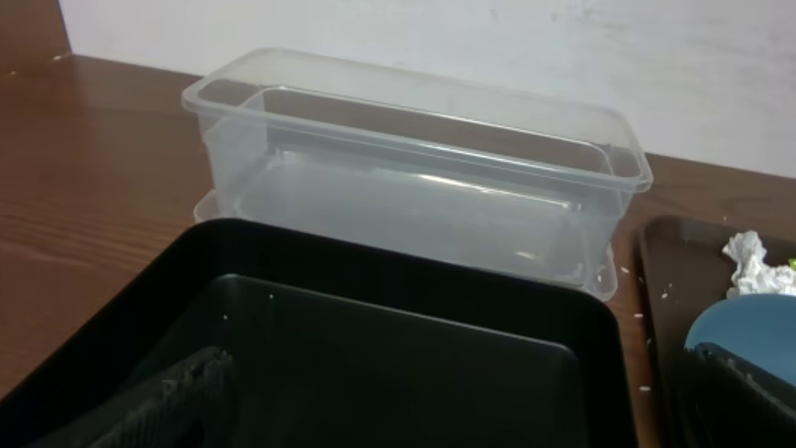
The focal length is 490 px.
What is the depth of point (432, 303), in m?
0.324
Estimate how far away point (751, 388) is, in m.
0.075
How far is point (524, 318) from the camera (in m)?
0.318
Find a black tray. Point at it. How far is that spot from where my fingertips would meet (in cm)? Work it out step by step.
Where the fingertips would meet: at (450, 370), depth ≈ 9.5 cm
Black tray: at (419, 364), depth ≈ 29.5 cm
Forward = object depth - fingertip depth = 29.5 - 9.5 = 20.0 cm
Right of the fingertips ≈ -2.0 cm
Down from the fingertips ≈ 6.6 cm
Total distance = sqrt(forward^2 + right^2 + down^2) = sqrt(20.0^2 + (-2.0)^2 + 6.6^2) = 21.2 cm
